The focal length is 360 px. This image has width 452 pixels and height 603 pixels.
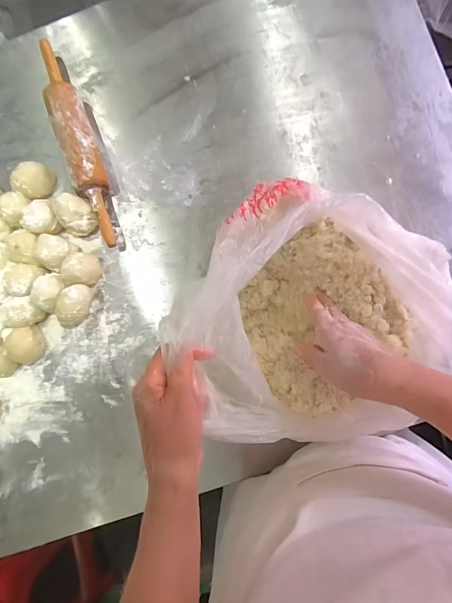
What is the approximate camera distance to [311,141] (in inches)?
22.28

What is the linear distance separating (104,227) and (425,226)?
48.6 centimetres

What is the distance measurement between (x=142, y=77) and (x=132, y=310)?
1.246 feet

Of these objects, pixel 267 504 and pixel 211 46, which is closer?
pixel 267 504

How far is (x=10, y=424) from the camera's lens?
58.1 cm

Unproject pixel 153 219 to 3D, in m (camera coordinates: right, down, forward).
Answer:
(-0.117, -0.131, 0.579)

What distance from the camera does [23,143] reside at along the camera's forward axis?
597 millimetres

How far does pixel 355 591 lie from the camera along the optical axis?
22.2 cm

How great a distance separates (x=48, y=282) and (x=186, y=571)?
1.351 ft

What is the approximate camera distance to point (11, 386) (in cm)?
57.6

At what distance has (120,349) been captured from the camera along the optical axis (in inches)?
22.36

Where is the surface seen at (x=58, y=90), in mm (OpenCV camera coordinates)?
(-251, -316, 541)

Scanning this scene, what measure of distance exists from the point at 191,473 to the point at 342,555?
0.439 feet

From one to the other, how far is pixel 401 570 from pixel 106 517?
0.495 m

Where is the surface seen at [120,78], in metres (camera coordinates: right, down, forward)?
(-0.173, -0.366, 0.594)

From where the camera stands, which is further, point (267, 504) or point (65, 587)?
point (65, 587)

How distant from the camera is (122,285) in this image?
0.575 meters

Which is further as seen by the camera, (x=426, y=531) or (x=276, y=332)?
(x=276, y=332)

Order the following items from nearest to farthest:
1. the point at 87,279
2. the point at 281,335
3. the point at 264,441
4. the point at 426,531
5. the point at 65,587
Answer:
the point at 426,531 → the point at 264,441 → the point at 281,335 → the point at 87,279 → the point at 65,587

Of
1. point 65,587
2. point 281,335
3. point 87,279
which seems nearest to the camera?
point 281,335

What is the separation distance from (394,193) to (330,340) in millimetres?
312

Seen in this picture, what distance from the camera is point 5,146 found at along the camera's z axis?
600 mm

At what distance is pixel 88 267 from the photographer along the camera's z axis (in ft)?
1.741
